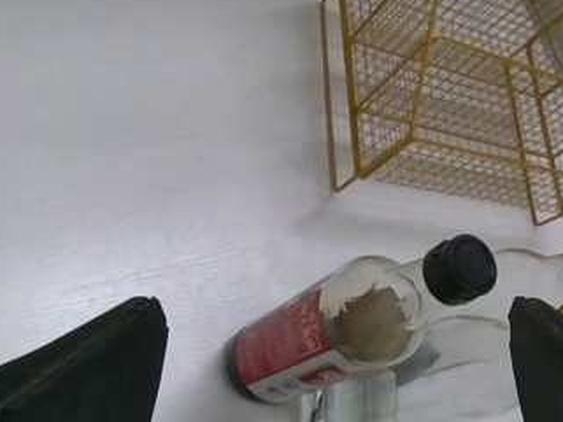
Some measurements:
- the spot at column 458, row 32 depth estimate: 30.9 inches.
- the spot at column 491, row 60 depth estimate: 30.7 inches.
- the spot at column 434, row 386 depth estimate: 15.6 inches.
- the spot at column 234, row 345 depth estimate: 20.3 inches.
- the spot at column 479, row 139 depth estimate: 28.3 inches.
